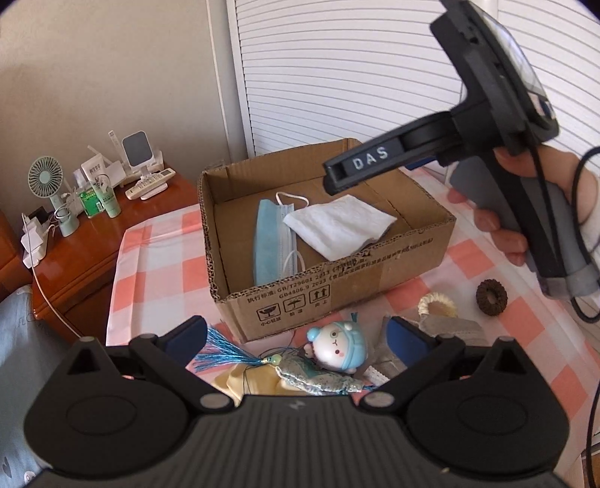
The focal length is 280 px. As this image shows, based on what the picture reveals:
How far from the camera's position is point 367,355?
23.0cm

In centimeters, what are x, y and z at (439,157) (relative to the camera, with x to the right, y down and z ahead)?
(8.8, -5.9, 15.0)

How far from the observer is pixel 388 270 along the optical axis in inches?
10.61

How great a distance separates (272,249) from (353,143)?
0.244 metres

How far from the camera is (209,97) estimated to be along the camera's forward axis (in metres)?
0.829

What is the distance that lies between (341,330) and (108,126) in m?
0.867

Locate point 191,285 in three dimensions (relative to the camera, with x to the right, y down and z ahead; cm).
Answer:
(-13.3, 4.1, 33.0)

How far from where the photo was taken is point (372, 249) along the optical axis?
9.42 inches

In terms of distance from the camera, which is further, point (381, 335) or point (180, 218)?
point (180, 218)

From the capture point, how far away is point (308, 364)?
8.93 inches

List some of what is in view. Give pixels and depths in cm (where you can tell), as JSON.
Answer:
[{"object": "blue face mask", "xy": [269, 240], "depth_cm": 32.5}, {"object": "yellow cloth", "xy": [255, 380], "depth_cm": 21.6}, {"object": "dark brown scrunchie", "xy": [490, 294], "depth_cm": 27.6}, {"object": "blue tasselled sachet", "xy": [307, 375], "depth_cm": 20.8}, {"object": "folded white tissue", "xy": [337, 224], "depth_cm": 34.1}, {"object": "woven ring", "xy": [436, 305]}]

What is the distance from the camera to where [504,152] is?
11.1 cm

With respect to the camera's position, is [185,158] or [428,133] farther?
[185,158]

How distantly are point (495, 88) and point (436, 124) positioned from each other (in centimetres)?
4.4

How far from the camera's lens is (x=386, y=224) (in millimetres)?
341

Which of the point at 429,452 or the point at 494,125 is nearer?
the point at 429,452

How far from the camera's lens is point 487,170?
14.2cm

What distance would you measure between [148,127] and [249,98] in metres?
0.355
